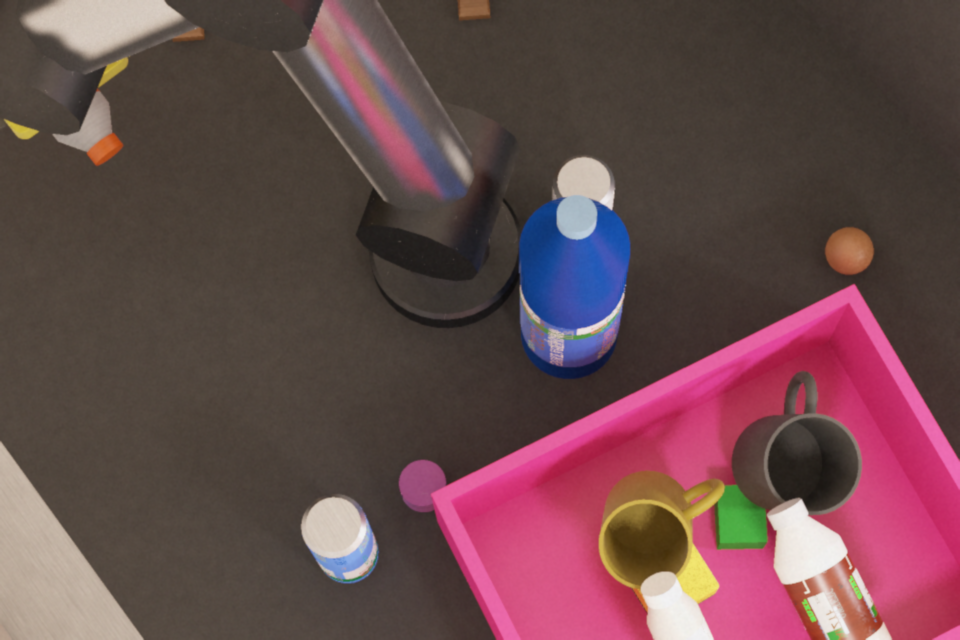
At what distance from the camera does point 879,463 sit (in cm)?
167.3

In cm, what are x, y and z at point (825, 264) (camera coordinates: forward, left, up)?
(173.2, -31.7, 5.1)

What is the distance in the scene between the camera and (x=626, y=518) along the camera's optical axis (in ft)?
5.285

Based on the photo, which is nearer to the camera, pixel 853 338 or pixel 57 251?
pixel 853 338

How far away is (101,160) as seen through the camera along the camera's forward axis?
167.1cm

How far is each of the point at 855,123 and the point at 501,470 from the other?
50.2cm

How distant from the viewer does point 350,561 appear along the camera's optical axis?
156.3cm

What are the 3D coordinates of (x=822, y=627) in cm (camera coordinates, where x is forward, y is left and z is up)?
(150.0, -27.2, -24.4)

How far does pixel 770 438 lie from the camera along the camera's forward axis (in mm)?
1537

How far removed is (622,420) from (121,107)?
1.905ft

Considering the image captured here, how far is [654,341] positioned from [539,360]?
0.111 metres

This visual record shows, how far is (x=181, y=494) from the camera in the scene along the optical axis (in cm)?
168.4

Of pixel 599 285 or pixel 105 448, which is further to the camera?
pixel 105 448

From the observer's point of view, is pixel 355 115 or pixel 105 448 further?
pixel 105 448

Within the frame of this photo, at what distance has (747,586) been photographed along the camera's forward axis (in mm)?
1644

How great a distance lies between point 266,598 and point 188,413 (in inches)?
7.25

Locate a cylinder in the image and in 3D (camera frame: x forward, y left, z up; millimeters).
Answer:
(421, 484), at (1653, 51, -144)

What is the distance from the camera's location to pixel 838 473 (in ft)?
5.222
